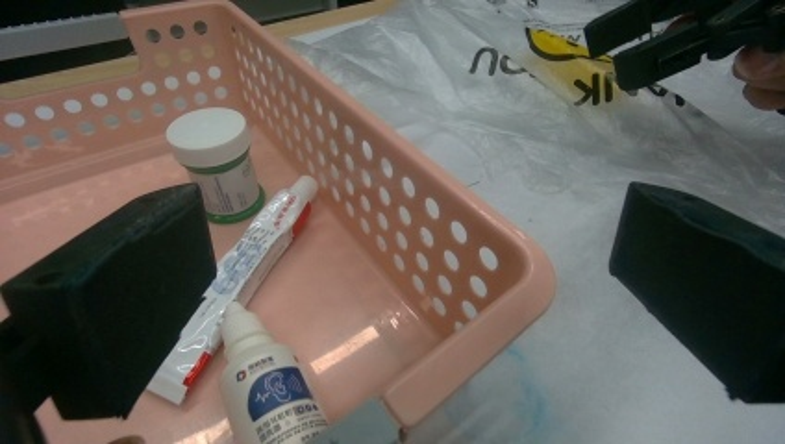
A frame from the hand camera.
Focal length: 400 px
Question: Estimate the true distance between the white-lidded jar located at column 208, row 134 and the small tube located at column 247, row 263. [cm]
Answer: About 7.1 centimeters

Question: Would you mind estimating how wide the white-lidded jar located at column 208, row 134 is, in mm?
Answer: About 32 millimeters

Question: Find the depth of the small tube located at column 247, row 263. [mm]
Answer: About 197 millimeters

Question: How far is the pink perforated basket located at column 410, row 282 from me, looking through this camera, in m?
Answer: About 0.192 meters

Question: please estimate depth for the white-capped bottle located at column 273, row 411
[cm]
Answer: About 13.7 centimeters

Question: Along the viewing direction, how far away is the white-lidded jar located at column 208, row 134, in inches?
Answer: About 8.2 inches

